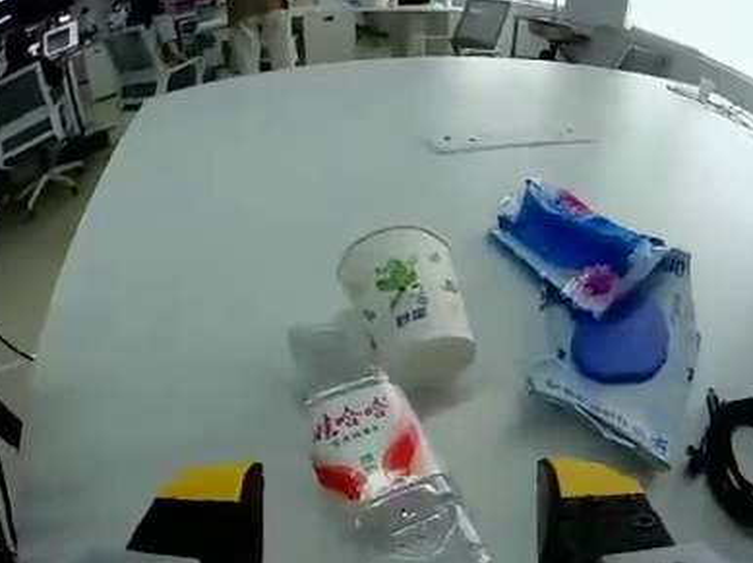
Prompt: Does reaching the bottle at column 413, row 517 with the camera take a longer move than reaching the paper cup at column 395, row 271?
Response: no

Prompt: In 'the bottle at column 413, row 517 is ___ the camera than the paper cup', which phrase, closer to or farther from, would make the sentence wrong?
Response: farther from

